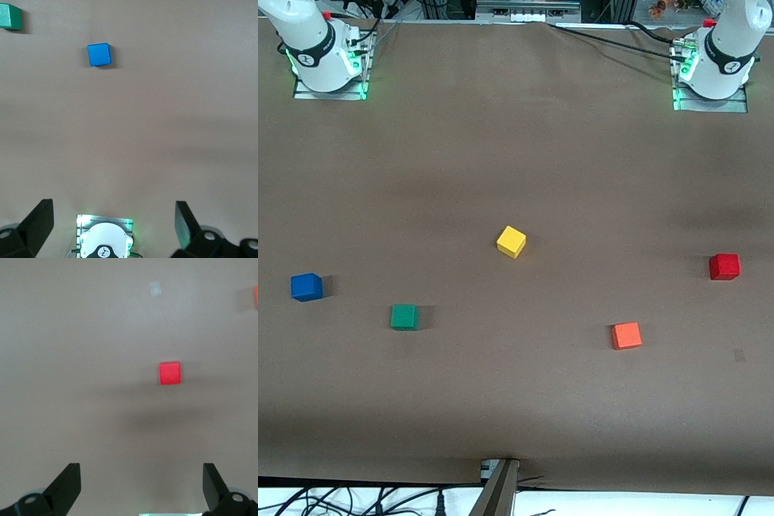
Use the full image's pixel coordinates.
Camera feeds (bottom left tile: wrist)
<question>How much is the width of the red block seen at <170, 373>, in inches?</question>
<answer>2.0 inches</answer>
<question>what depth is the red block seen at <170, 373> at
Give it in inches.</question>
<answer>19.2 inches</answer>
